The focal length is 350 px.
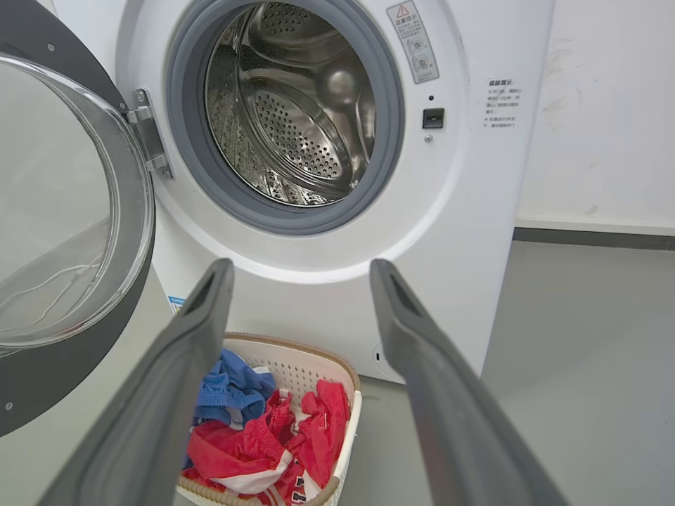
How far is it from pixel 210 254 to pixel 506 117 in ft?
1.557

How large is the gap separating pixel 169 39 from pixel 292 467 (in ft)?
2.040

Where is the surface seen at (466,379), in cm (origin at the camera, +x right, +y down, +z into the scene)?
(2.6, 2.6, 7.5)

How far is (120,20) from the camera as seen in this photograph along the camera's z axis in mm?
416

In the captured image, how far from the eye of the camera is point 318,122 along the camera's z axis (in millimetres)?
822

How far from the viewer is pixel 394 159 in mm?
444

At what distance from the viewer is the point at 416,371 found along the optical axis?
3.21 inches

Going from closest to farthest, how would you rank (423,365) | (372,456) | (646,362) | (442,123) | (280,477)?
(423,365) < (442,123) < (280,477) < (372,456) < (646,362)

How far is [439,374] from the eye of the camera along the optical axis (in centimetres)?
7.6

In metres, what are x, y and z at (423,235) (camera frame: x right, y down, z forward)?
(0.110, -0.024, 0.467)

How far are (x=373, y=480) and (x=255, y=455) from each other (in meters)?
0.193

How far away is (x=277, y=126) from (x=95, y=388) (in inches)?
29.05

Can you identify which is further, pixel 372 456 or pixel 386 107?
pixel 372 456

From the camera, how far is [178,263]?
2.087 feet

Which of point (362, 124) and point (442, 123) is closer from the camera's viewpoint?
point (442, 123)

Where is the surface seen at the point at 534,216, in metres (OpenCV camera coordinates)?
(0.540, -0.104, 1.025)

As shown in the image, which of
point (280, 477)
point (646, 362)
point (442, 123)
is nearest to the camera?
point (442, 123)

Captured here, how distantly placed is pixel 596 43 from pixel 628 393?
2.351 feet

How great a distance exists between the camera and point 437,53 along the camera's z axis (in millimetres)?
371

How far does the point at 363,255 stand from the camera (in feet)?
1.734

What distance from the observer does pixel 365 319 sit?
1.901 ft

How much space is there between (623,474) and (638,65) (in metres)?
0.809
